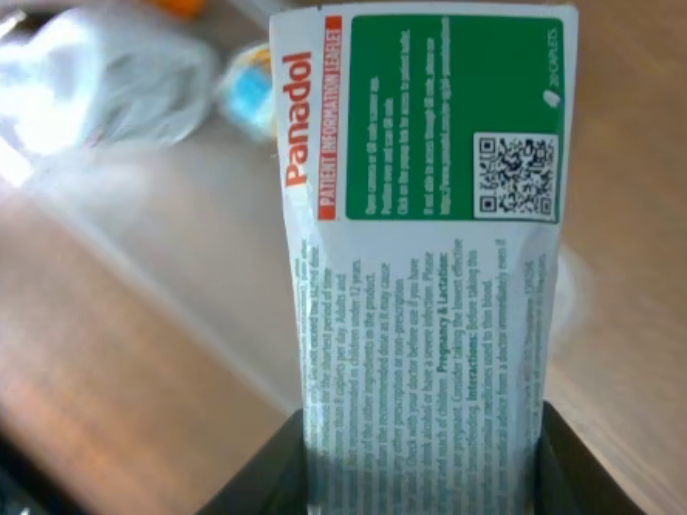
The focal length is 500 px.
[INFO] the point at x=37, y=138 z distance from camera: 9.2 inches
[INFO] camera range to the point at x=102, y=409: 15.4 inches
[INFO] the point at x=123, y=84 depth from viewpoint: 9.5 inches
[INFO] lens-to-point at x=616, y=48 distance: 9.7 inches
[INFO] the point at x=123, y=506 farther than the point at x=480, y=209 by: 13.0 inches
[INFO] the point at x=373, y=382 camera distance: 3.0 inches
